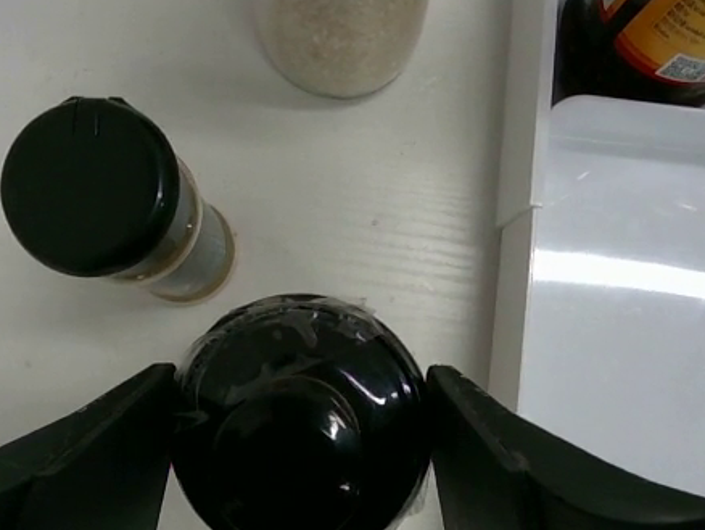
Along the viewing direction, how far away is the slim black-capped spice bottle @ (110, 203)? Looks like 136 mm.
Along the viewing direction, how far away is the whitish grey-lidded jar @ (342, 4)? Looks like 191 mm.
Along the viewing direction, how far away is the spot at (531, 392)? Looks like 238 mm.
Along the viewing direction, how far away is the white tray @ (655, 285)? Looks like 246 mm.
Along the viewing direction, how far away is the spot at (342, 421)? Looks like 109 mm.
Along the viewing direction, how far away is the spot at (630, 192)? Looks like 250 mm.
